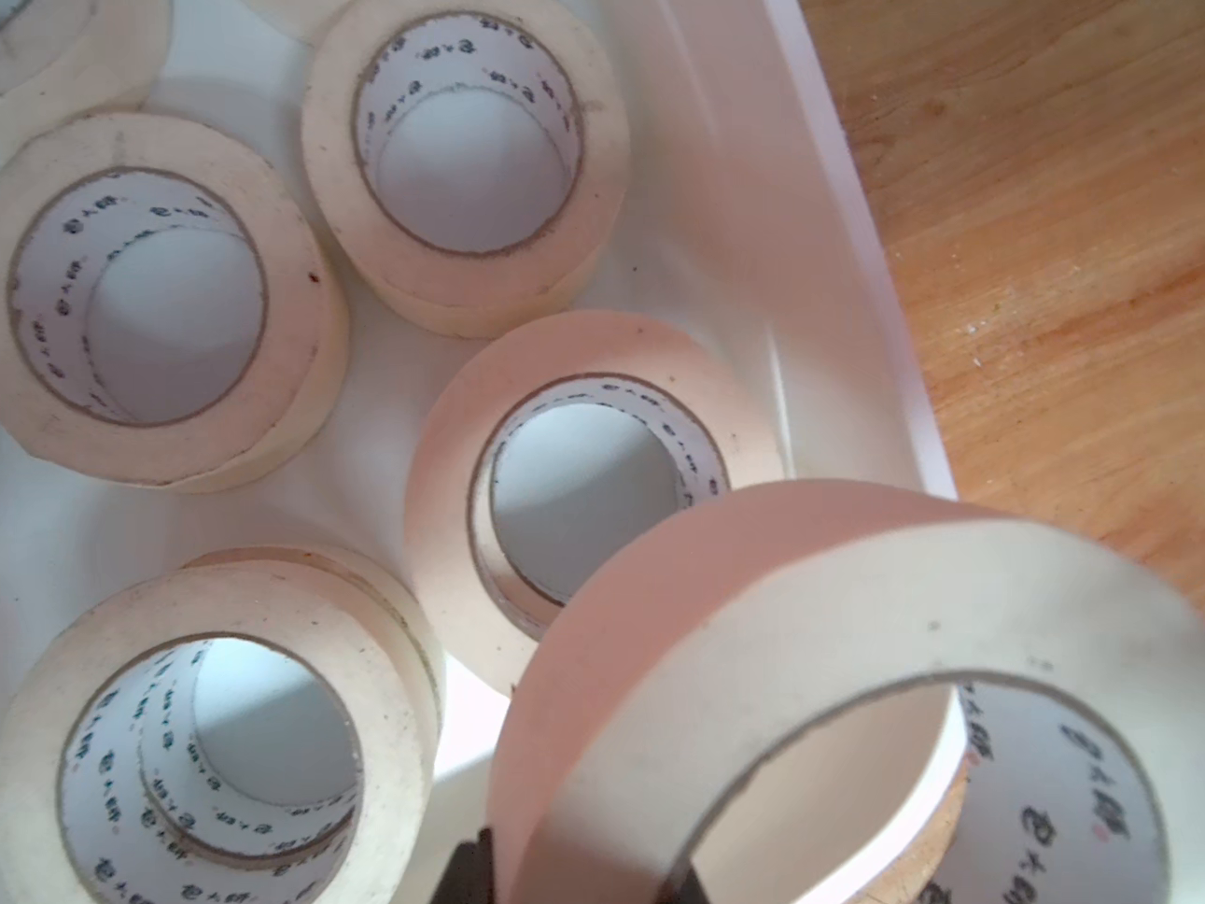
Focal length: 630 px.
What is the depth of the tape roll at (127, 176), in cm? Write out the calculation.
True span ~ 11.3 cm
Edges: (127, 482), (173, 117)
Span in the image = sqrt((173 - 127)**2 + (482 - 117)**2) = 368 px
Distance from the camera = focal length * true span / span in the image = 630 * 11.3 / 368 = 19.3 cm
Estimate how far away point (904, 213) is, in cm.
28.1
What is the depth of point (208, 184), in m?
0.206
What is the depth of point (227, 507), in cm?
24.1
